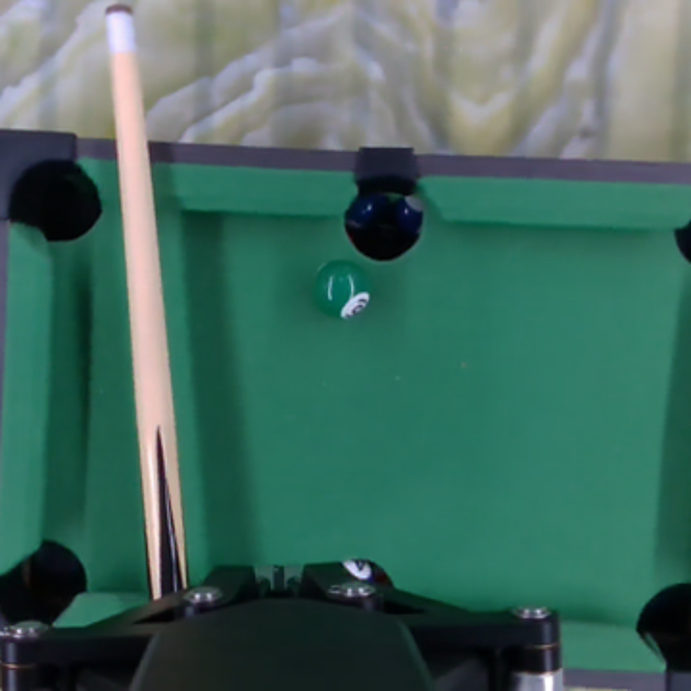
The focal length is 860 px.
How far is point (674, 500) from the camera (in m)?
0.394
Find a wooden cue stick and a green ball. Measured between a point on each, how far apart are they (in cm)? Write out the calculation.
Wooden cue stick: at (148, 319), depth ≈ 36.8 cm
Green ball: at (344, 296), depth ≈ 37.2 cm
Offset in the image plane ≈ 8.4 cm
Depth offset = 37.2 - 36.8 = 0.4 cm
Straight-line distance = sqrt(offset in the image plane^2 + depth offset^2) = sqrt(8.4^2 + 0.4^2) = 8.4 cm
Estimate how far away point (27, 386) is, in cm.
38.4
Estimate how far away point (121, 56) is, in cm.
36.0
